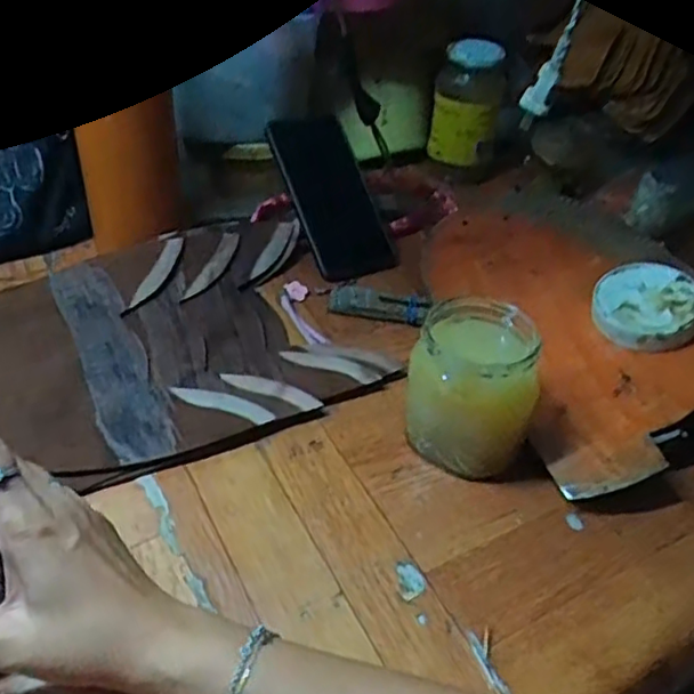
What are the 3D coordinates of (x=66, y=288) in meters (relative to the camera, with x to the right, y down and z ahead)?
(-0.224, -0.047, 0.575)

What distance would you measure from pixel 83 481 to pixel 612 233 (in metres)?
0.503

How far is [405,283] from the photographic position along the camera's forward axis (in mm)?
674

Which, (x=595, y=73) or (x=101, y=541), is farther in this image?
(x=595, y=73)

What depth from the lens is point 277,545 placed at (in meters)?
0.439

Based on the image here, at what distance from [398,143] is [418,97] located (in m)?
0.056

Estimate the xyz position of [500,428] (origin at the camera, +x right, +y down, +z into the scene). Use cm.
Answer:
(9.8, 5.2, 45.7)

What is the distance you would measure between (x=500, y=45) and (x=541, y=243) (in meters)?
0.230

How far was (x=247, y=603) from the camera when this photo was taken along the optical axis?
40.6 centimetres

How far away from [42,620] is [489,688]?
0.228m

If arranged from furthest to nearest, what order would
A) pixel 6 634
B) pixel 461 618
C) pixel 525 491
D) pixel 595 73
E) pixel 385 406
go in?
pixel 595 73
pixel 385 406
pixel 525 491
pixel 461 618
pixel 6 634

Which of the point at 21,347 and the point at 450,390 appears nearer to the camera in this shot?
the point at 450,390

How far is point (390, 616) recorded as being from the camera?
40.9 cm

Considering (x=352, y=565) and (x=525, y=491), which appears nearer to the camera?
(x=352, y=565)

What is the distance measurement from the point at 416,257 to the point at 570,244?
141 millimetres

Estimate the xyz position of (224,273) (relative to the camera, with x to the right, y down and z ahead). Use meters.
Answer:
(-0.107, -0.064, 0.625)

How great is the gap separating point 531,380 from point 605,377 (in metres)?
0.119

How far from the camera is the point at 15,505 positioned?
0.334 m

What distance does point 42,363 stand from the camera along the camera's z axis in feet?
1.725

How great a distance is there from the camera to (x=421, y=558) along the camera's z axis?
43.8 cm

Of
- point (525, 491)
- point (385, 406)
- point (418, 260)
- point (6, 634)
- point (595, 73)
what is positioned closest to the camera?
point (6, 634)

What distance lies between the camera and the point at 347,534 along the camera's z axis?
448 mm

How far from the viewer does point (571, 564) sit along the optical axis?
0.445 m
